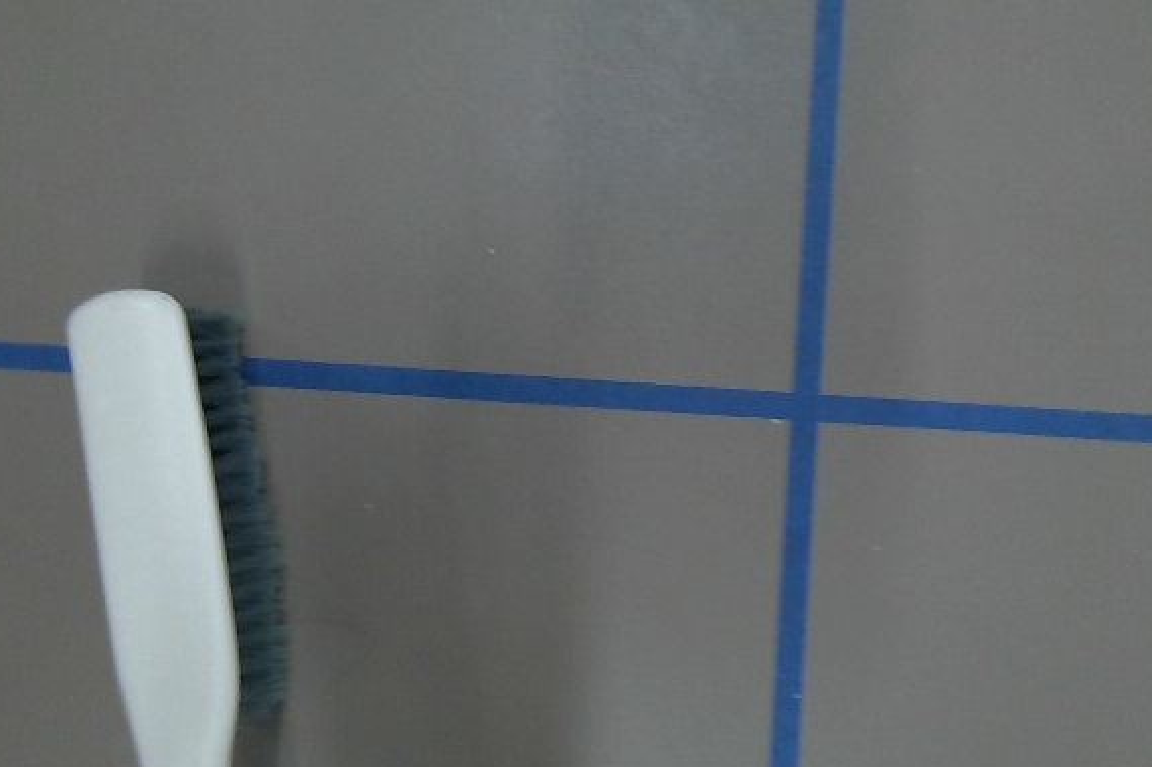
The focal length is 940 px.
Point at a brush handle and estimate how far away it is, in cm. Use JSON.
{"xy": [156, 517], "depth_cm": 30.6}
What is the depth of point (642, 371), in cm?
33.9
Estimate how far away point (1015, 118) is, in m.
0.334
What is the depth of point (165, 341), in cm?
31.0
